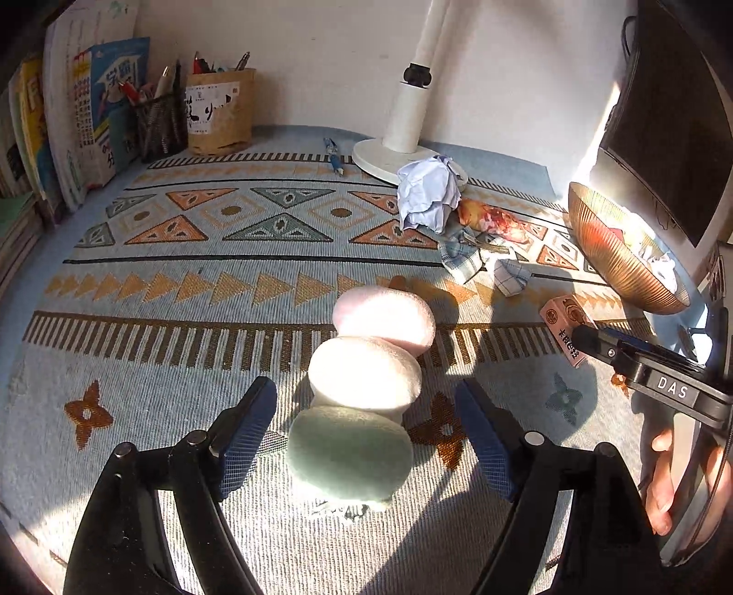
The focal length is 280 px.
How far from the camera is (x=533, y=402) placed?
0.149 m

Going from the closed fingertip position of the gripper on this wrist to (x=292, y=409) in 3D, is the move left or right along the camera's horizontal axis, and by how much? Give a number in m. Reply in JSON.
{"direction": "left", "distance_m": 0.034}

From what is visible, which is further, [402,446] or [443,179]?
[443,179]

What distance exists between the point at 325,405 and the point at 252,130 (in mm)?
430

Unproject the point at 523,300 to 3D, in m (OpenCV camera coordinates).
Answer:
(0.136, -0.004, 0.212)

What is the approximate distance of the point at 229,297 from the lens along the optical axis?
0.162 m

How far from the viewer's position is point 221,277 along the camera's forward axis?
17.2 centimetres

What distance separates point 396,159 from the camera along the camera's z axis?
1.053 feet

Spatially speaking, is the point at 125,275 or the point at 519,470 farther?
the point at 125,275

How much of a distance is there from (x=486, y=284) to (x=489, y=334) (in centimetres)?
5.3

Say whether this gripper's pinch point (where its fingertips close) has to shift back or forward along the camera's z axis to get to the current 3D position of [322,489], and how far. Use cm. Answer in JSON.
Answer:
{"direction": "back", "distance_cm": 5.1}

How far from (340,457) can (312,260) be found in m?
0.142

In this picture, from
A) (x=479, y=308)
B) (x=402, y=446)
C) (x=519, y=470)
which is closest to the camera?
(x=519, y=470)

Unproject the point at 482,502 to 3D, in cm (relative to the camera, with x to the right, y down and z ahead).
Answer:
(6.0, 9.9, 10.7)

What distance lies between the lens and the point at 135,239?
181mm

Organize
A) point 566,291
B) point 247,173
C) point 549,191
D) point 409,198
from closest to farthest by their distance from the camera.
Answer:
point 409,198 < point 566,291 < point 247,173 < point 549,191

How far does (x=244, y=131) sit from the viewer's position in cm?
30.5

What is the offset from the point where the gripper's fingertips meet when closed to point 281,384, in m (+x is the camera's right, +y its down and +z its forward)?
(-0.041, 0.005, 0.003)

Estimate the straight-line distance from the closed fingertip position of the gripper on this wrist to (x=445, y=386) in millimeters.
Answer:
51

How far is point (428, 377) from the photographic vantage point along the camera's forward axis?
0.495 feet

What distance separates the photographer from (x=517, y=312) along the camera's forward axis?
20.0cm

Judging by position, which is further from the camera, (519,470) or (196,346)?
(196,346)

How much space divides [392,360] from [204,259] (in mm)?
156

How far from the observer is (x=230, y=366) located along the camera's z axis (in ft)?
0.440

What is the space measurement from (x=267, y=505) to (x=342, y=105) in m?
0.470

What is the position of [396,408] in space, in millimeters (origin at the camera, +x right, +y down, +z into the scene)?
(13, 40, 105)

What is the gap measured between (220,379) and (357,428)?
8.0cm
